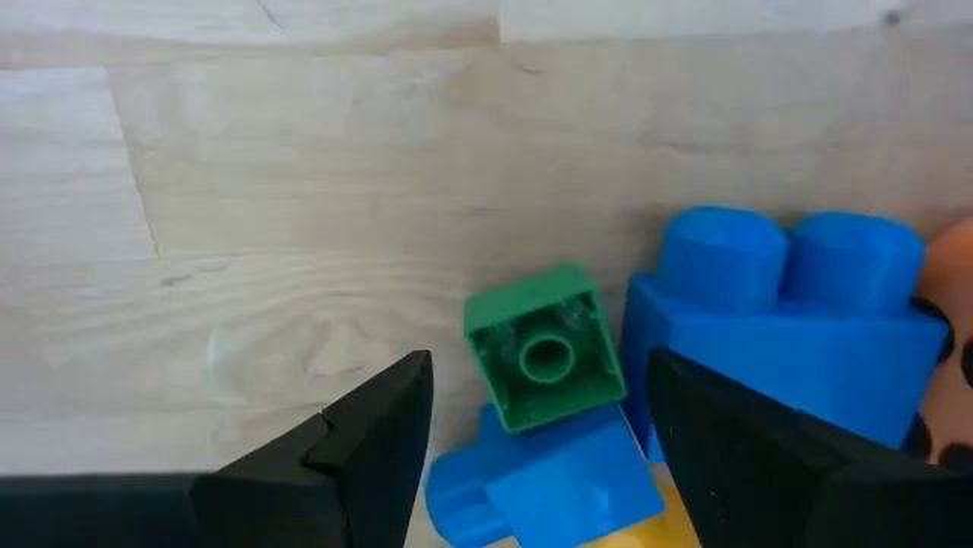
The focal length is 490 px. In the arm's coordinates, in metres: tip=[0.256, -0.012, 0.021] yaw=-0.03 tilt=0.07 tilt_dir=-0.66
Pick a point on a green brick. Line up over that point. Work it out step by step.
Green brick: pixel (543, 349)
Going straight down, the gripper lands at: (535, 363)
Offset right in the picture ≈ 0.003 m
Offset up in the picture ≈ 0.001 m
Picture right, in the arm's axes = (cos(yaw), sin(yaw)) = (cos(-0.03), sin(-0.03)) = (1.000, -0.030)
Picture up, in the arm's axes = (-sin(yaw), cos(yaw)) = (0.030, 1.000)
Move = offset right × picture right + offset up × picture up = 0.003 × (1.000, -0.030) + 0.001 × (0.030, 1.000) = (0.003, 0.001) m
Goal = tip + move = (0.256, -0.012) + (0.003, 0.001) = (0.259, -0.011) m
Length of the move = √(0.003² + 0.001²) = 0.003 m
Lined up already (within 0.02 m)? 0.003 < 0.02, so yes
